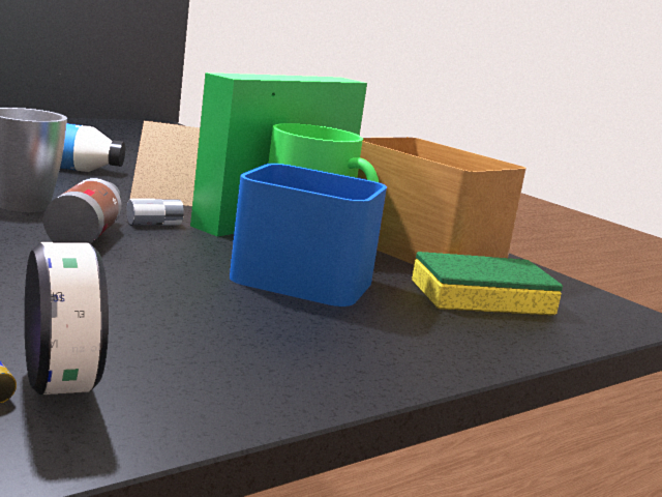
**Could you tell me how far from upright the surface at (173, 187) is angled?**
46°

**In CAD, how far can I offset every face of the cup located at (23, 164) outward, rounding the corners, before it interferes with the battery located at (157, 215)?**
0.07 m

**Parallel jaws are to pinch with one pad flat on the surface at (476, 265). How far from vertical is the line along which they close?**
0°

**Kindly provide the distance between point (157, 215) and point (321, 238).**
0.22 m

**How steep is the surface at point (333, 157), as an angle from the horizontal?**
90°

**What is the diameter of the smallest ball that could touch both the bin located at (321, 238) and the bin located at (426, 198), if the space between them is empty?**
0.08 m

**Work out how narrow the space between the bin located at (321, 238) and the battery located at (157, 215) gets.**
0.10 m

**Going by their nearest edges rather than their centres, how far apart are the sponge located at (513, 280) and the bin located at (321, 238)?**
0.04 m

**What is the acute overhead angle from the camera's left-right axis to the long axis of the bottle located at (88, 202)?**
88°

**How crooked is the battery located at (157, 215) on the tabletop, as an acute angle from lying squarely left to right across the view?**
30°

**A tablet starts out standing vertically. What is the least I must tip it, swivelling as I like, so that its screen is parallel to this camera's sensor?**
16°

